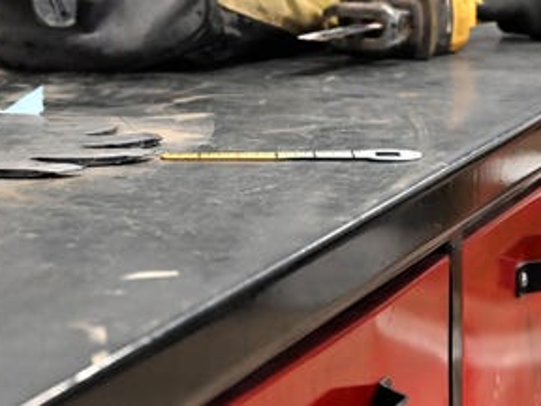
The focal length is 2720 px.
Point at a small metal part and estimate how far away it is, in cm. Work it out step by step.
Pixel: (299, 155)
Opposite edges: (160, 156), (421, 155)
Apparent span = √((421 − 160)² + (156 − 155)²) = 261 px
True span ≈ 17.1 cm
Depth = focal length × true span / apparent span = 2720 × 17.1 / 261 = 178.2 cm
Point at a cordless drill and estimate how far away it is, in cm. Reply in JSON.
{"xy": [449, 12], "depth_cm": 221.1}
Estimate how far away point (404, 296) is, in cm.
173.8
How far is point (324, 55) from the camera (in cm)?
221.6
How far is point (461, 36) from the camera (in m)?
2.236
